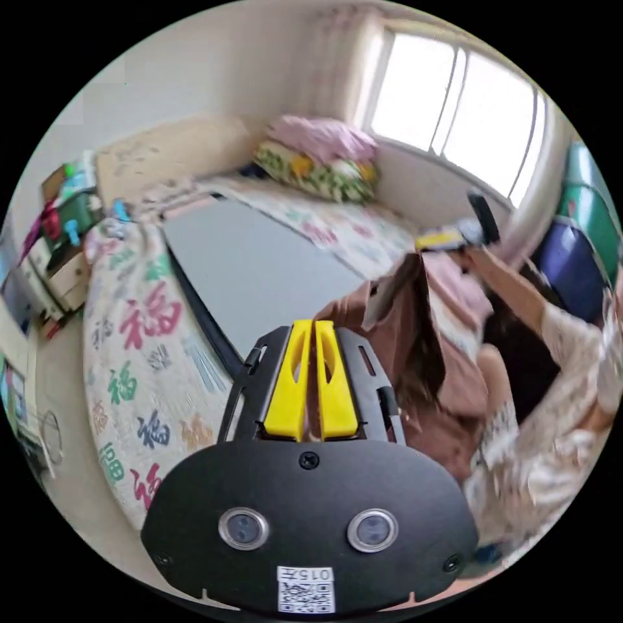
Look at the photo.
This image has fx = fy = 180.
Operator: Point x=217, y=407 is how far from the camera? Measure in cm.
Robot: 33.4 cm
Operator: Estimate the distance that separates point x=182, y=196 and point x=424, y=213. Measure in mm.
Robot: 2098 mm
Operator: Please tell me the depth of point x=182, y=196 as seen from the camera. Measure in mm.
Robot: 1037 mm
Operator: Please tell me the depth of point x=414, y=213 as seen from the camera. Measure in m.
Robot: 1.395 m
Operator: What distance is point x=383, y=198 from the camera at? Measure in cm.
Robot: 150.3 cm
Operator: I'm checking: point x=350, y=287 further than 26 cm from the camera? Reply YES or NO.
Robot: YES
